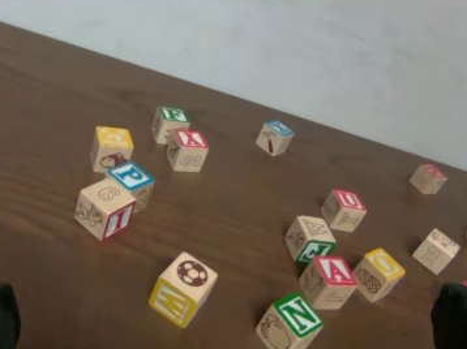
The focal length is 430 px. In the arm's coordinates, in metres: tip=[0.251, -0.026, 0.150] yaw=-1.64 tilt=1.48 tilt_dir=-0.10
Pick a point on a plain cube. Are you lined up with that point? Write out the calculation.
Plain cube: at (105, 209)
Going straight down, the gripper lands: below the image
Gap right in the image ≈ -0.038 m
Gap up in the image ≈ 0.172 m
Image right, in the arm's axes = (cos(yaw), sin(yaw)) = (cos(-1.64), sin(-1.64)) = (-0.069, -0.998)
Image up, in the arm's axes = (-sin(yaw), cos(yaw)) = (0.998, -0.069)
Move = gap right · image right + gap up · image up = -0.038 · (-0.069, -0.998) + 0.172 · (0.998, -0.069) = (0.174, 0.026) m
New position = tip + move = (0.251, -0.026) + (0.174, 0.026) = (0.425, 0.000) m
Distance to move = √(0.174² + 0.026²) = 0.176 m
Lined up (within 0.02 m)? 0.176 ≥ 0.02, so no
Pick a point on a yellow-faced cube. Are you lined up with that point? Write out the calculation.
Yellow-faced cube: at (112, 146)
Going straight down, the gripper lands: below the image
Gap right in the image ≈ -0.052 m
Gap up in the image ≈ 0.252 m
Image right, in the arm's axes = (cos(yaw), sin(yaw)) = (cos(-1.64), sin(-1.64)) = (-0.069, -0.998)
Image up, in the arm's axes = (-sin(yaw), cos(yaw)) = (0.998, -0.069)
Move = gap right · image right + gap up · image up = -0.052 · (-0.069, -0.998) + 0.252 · (0.998, -0.069) = (0.255, 0.035) m
New position = tip + move = (0.251, -0.026) + (0.255, 0.035) = (0.506, 0.009) m
Distance to move = √(0.255² + 0.035²) = 0.257 m
Lined up (within 0.02 m)? 0.257 ≥ 0.02, so no
